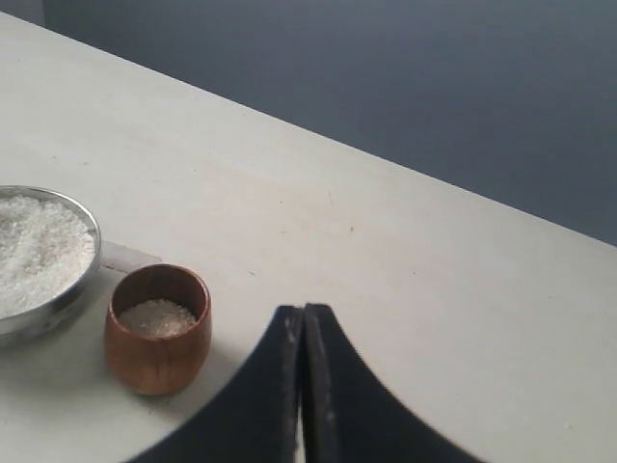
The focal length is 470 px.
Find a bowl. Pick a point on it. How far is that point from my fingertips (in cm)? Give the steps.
Where the fingertips would meet: at (305, 338), depth ≈ 12.0 cm
Bowl: at (152, 366), depth ≈ 31.4 cm
Ahead = object depth - fingertip depth = 31.4 - 12.0 = 19.4 cm
Right of the fingertips ≈ -10.1 cm
Down from the fingertips ≈ 6.9 cm
Total distance = √(ahead² + right² + down²) = √(19.4² + (-10.1)² + 6.9²) = 22.9 cm
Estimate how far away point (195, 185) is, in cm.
55.1
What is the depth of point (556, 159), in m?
0.888
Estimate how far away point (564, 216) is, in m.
0.945
